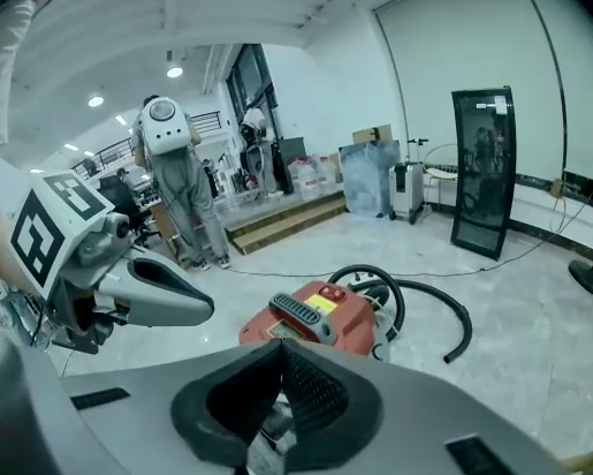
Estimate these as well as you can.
Looking through the camera, the point at <233, 292> is about 1.16 m away.
From where the picture was taken, the point at <275, 203> is about 2.45 m away.
The point at <217, 135> sits 6.25 m from the camera.
By my estimate, the point at <280, 219> is 2.18 m from the camera.
The range from the camera to the point at <283, 187> is 2.98 m.
The range from the camera to the point at <284, 158> is 2.70 m.
